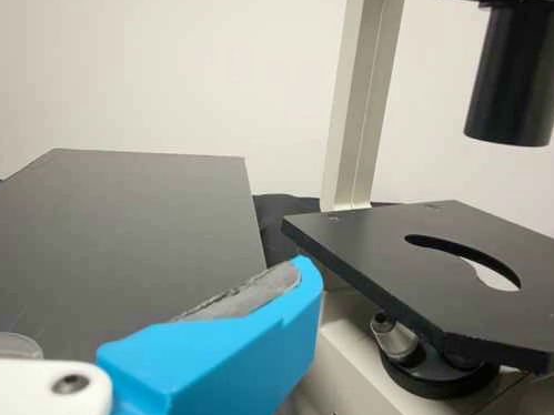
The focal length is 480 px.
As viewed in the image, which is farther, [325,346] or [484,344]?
[325,346]

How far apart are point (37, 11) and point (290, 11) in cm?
49.6

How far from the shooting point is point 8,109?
0.992 meters

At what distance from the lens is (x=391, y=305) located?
0.263 metres

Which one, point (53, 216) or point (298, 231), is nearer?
point (298, 231)

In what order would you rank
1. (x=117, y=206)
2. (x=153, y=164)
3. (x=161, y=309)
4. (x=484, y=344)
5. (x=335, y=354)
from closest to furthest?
(x=484, y=344)
(x=161, y=309)
(x=335, y=354)
(x=117, y=206)
(x=153, y=164)

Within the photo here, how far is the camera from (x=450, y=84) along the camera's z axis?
1.017 m

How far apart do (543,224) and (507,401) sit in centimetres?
95.1

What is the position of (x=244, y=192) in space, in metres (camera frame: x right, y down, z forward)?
(-0.034, -0.016, 0.502)

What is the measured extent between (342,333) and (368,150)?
15.6 cm

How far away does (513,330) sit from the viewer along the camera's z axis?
0.795ft

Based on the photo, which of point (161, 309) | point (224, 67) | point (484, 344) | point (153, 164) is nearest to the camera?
point (484, 344)

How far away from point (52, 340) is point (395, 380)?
0.712 feet

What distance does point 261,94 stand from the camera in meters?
0.998

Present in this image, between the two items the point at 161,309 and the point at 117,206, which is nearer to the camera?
the point at 161,309

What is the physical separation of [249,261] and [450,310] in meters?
0.139

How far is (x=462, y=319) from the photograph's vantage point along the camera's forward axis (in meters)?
0.247

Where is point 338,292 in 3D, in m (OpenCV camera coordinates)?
(0.049, 0.068, 0.391)

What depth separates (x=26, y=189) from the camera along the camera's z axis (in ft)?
1.501

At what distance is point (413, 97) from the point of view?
40.24 inches

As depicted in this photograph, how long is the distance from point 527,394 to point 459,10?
88.1 centimetres

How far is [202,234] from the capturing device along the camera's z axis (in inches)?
15.07

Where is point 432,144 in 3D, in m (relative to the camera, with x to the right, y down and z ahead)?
(0.331, -0.134, 1.058)
